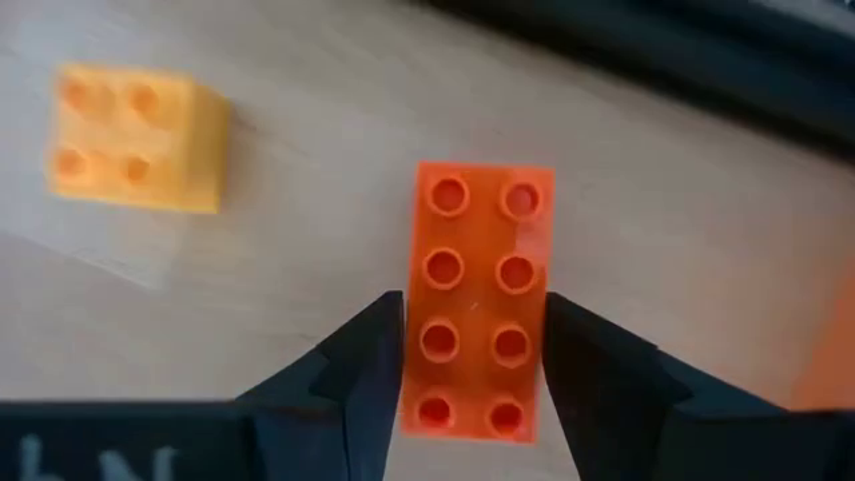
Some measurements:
whats the distance gripper tips -> the orange block at 482,235
2.3 centimetres
Work out how much the end effector should move sideways and vertically to point at the orange brick at 138,147.
8.2 centimetres left, then 4.0 centimetres up
From the tips of the fingers, how far forward along the approach axis is the orange brick at 138,147?
1.2 centimetres
